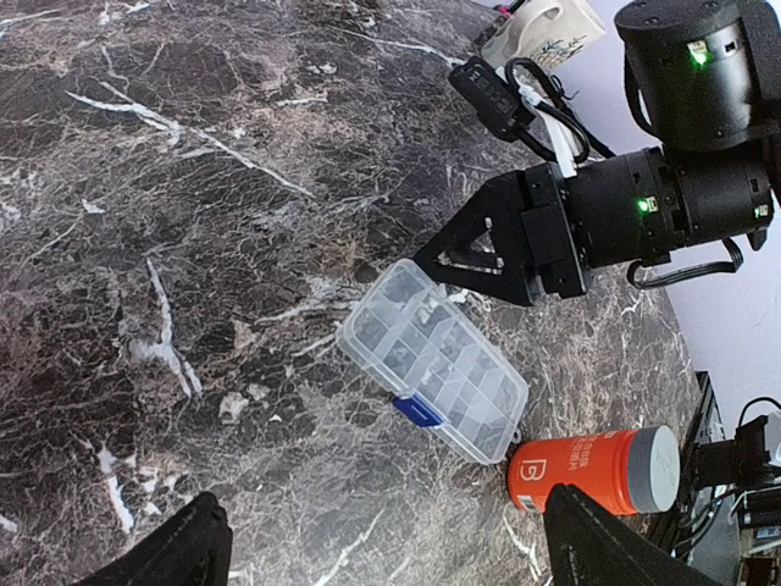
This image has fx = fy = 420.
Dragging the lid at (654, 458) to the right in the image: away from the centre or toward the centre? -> away from the centre
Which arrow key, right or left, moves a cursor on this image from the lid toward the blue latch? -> left
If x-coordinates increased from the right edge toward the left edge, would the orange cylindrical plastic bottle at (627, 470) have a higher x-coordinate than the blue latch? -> no
